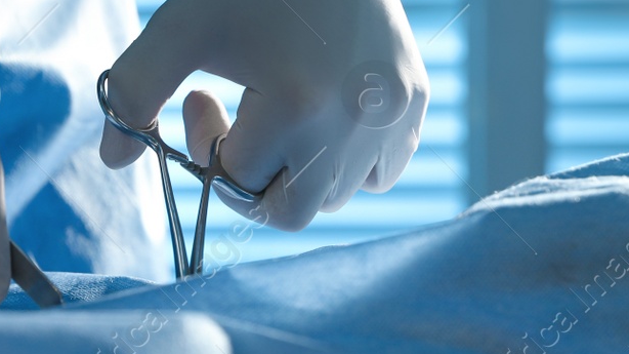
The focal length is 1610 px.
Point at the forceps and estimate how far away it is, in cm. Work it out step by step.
Position in the image: (165, 182)
Endpoints: (106, 68), (204, 261)
Apparent size = √((204 - 106)² + (261 - 68)²) = 216 px
Actual size ≈ 8.6 cm
Distance from the camera = focal length · actual size / apparent size = 1610 · 8.6 / 216 = 64.1 cm
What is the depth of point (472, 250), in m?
0.51
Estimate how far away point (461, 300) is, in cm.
49.5
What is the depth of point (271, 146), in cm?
67.2
